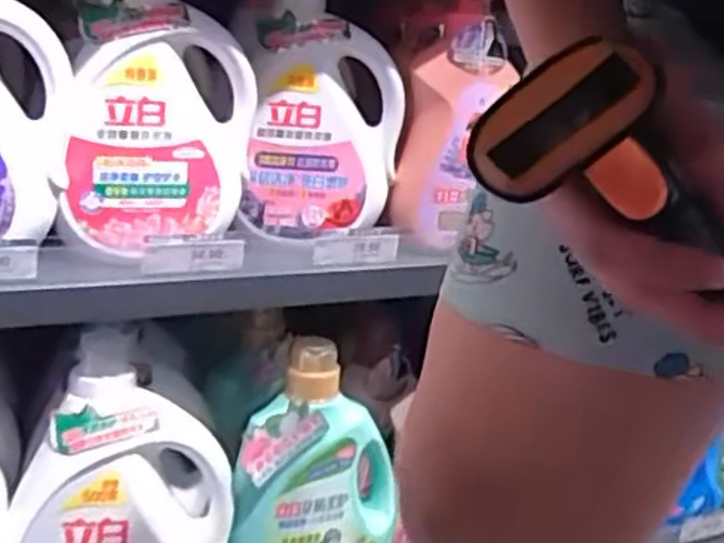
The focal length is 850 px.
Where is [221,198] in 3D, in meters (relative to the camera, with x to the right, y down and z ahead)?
(-0.144, -0.076, 0.869)

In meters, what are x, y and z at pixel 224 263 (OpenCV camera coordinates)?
(-0.137, -0.010, 0.852)

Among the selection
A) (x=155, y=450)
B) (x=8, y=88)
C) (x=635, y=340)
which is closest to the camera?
(x=635, y=340)

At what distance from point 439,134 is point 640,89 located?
0.716 m

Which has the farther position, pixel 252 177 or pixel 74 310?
pixel 252 177

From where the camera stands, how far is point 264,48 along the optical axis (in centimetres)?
93.4

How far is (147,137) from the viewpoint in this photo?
0.826 metres

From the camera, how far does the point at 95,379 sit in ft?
2.707

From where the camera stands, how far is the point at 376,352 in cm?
108.5

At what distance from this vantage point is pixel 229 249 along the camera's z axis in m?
0.851

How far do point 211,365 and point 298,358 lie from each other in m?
0.230

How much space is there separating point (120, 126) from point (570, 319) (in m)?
0.536

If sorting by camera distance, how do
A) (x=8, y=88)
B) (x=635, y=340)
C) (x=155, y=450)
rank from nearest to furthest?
1. (x=635, y=340)
2. (x=8, y=88)
3. (x=155, y=450)

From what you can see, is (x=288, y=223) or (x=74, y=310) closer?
(x=74, y=310)

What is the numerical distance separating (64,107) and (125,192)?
9.9 centimetres

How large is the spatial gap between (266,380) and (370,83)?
37.3cm

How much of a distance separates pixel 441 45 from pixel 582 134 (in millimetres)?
732

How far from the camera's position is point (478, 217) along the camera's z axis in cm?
48.2

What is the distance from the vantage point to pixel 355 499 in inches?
38.17

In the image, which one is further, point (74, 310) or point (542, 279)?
point (74, 310)

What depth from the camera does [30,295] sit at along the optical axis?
78.1 centimetres

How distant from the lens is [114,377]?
2.748 feet

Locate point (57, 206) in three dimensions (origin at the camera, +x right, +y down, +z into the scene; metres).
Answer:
(-0.288, -0.062, 0.804)
